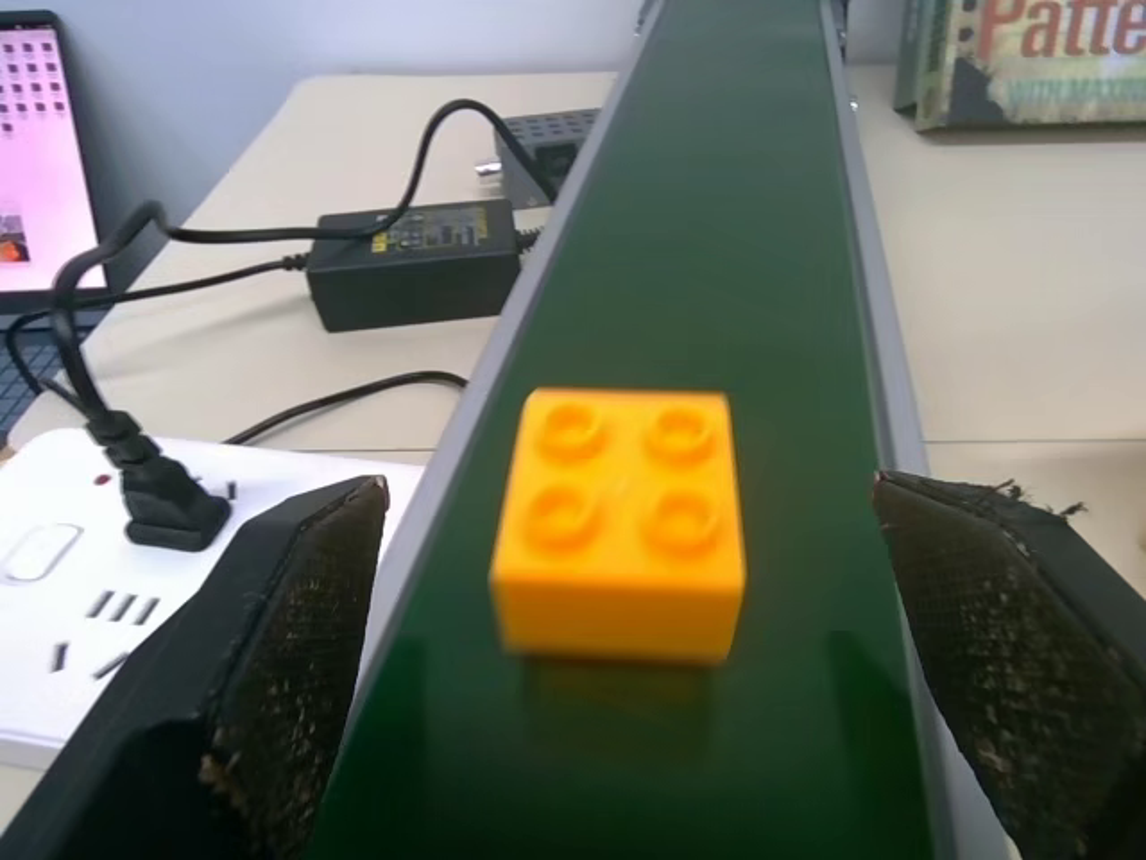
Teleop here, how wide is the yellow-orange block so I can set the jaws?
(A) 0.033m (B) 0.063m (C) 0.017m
A
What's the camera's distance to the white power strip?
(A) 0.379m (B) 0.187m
B
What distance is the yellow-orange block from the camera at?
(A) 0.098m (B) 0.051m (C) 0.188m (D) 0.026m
A
